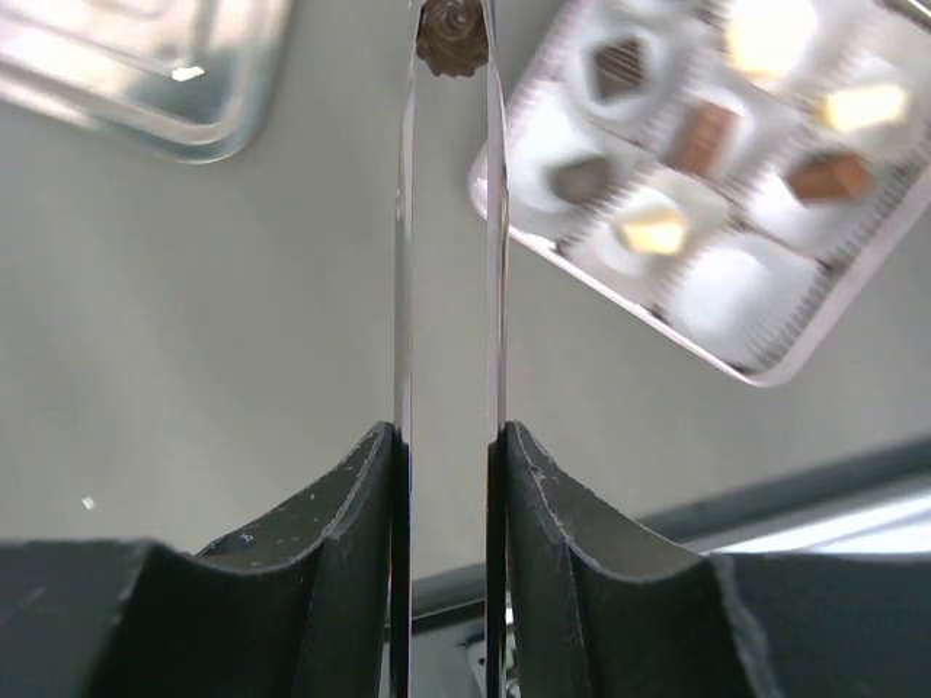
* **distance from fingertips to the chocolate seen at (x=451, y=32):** 9.9 centimetres.
